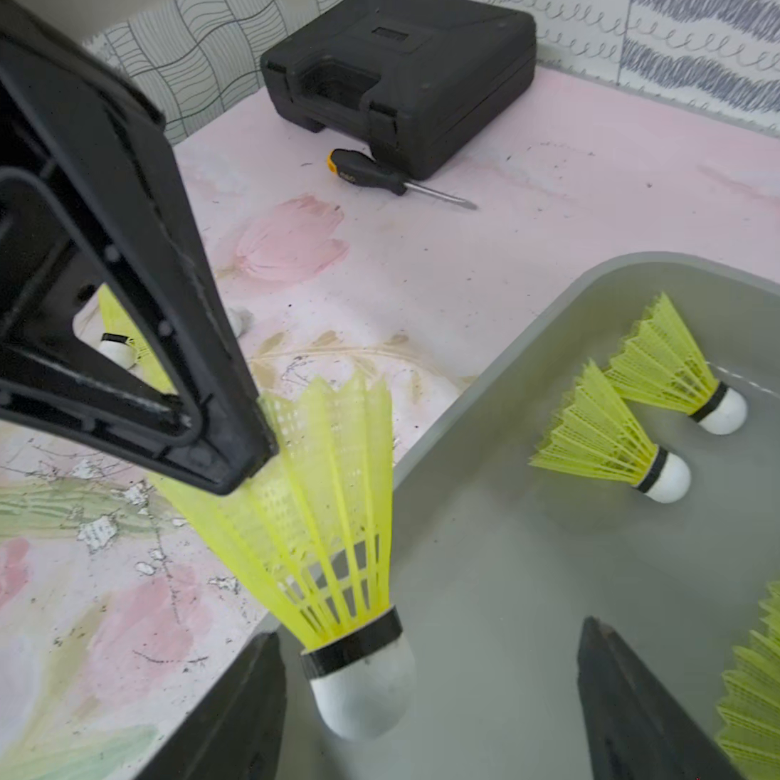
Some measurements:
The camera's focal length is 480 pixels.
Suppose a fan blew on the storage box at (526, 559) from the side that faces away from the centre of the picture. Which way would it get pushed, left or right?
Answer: Left.
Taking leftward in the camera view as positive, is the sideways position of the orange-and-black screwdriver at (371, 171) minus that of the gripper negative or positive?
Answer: Positive.
